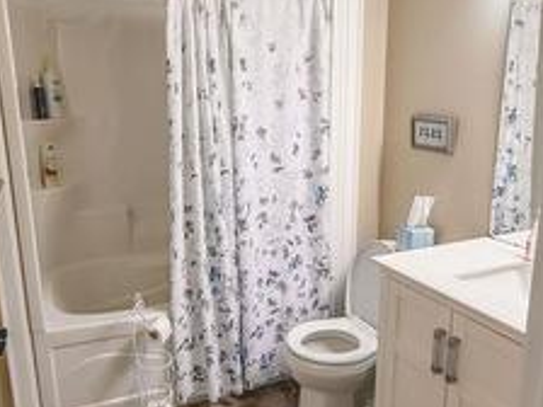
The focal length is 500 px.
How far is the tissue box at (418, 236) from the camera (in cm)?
202.3
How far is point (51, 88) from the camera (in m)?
2.82
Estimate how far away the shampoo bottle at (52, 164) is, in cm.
282.2
